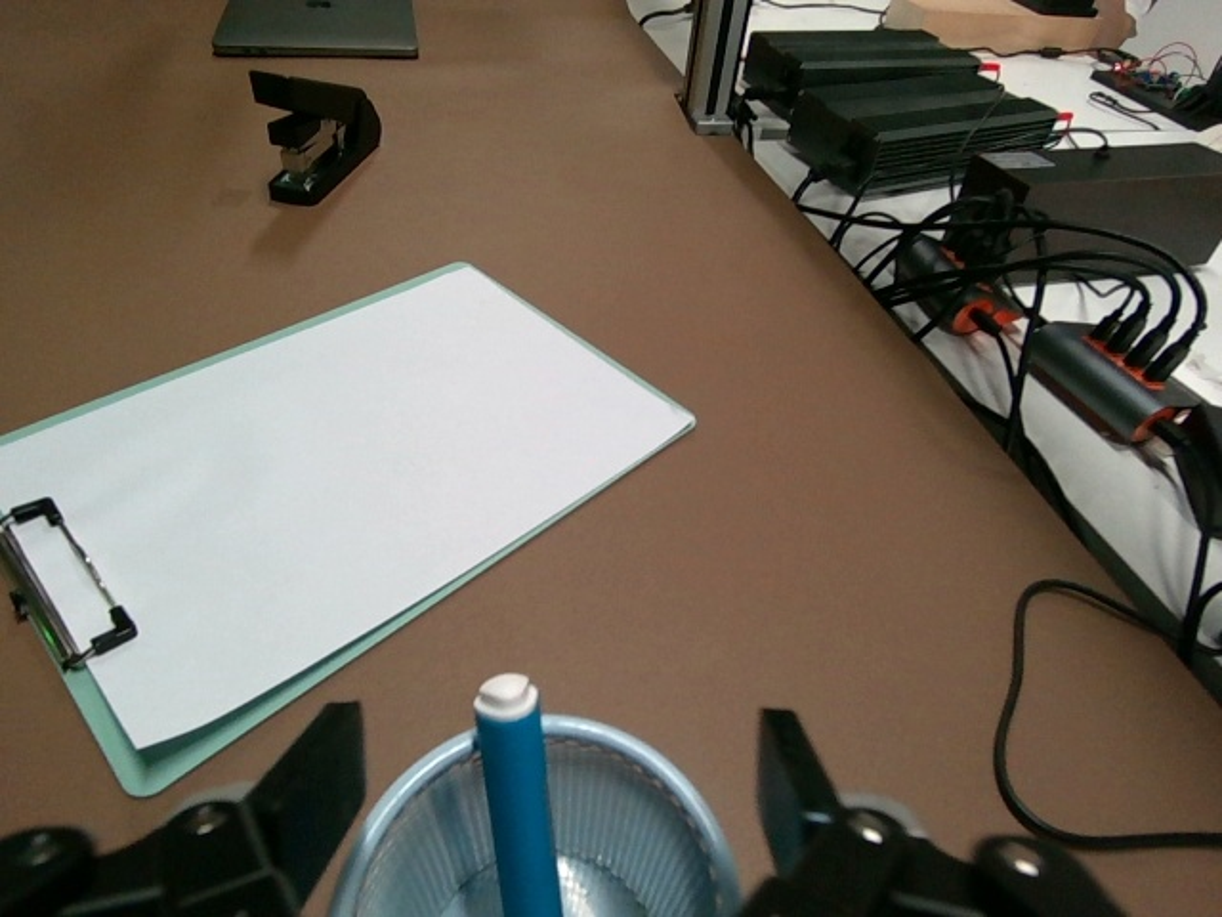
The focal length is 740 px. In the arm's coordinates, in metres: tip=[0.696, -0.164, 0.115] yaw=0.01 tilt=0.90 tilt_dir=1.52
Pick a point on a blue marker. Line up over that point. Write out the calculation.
Blue marker: at (516, 799)
Going straight down, the gripper lands at: (560, 818)
Offset right in the image: about -0.011 m
Offset up in the image: about -0.010 m (measured parallel to the ground, though from here the point appears above the landing spot)
Image right, in the arm's axes = (cos(yaw), sin(yaw)) = (cos(0.01), sin(0.01)) = (1.000, 0.010)
Image up, in the arm's axes = (-sin(yaw), cos(yaw)) = (-0.010, 1.000)
Move = offset right * image right + offset up * image up = -0.011 * (1.000, 0.010) + (-0.010) * (-0.010, 1.000) = (-0.011, -0.010) m
New position = tip + move = (0.696, -0.164) + (-0.011, -0.010) = (0.685, -0.174) m
Length of the move = sqrt((-0.011)^2 + (-0.010)^2) = 0.015 m
Lined up already (within 0.02 m)? 0.015 < 0.02, so yes
